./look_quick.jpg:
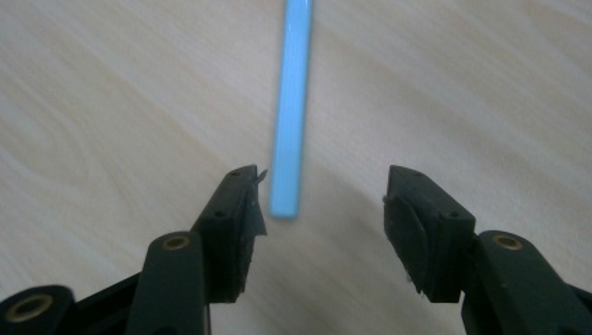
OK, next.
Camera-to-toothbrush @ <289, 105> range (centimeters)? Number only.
13.3
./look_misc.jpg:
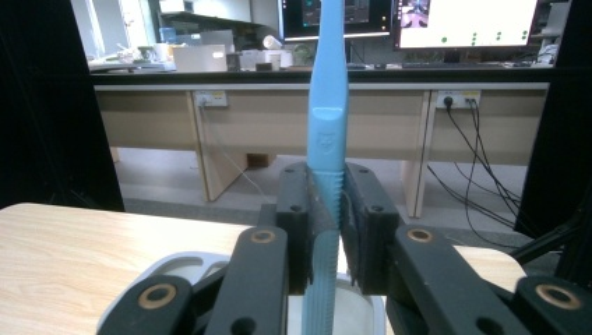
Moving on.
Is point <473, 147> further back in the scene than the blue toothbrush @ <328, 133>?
yes
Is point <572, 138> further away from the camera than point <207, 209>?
no
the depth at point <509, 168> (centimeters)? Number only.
178.5
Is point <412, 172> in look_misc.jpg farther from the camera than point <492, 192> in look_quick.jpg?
yes
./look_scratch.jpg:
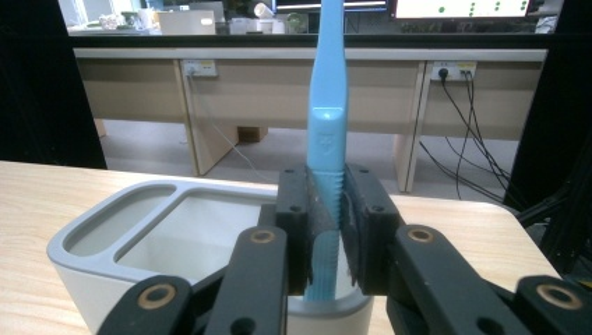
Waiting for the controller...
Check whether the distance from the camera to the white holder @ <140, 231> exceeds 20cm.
no
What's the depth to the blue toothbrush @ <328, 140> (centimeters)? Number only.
9.0
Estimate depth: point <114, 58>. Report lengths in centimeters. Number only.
156.9
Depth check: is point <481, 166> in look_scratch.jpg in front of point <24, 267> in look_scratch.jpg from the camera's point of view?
no
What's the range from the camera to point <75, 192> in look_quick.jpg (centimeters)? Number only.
13.9
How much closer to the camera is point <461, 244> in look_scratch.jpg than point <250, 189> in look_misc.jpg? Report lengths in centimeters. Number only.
173.4
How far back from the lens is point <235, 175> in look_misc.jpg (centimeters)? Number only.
208.1
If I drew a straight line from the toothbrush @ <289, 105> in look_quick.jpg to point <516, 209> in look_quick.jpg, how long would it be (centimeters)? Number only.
10.4
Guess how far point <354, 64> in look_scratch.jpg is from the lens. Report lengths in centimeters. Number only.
140.9
